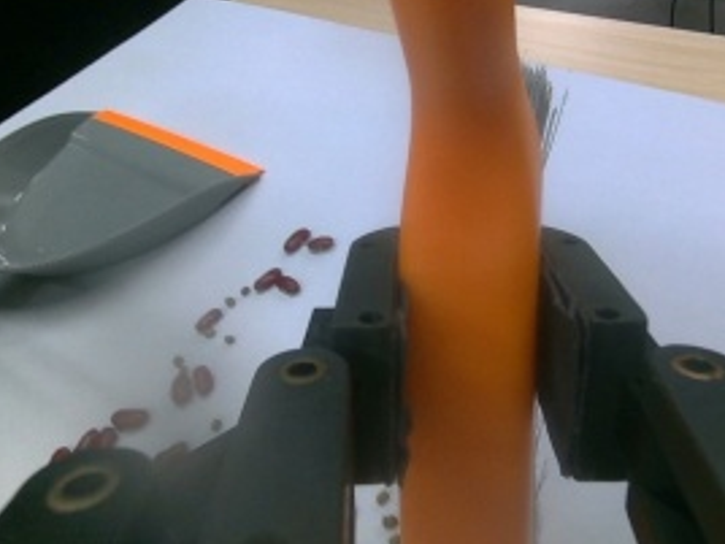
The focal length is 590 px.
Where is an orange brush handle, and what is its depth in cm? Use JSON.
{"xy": [469, 236], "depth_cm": 8.6}
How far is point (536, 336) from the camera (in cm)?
9.2
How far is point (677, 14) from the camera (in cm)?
155.0
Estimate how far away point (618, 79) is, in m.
0.39
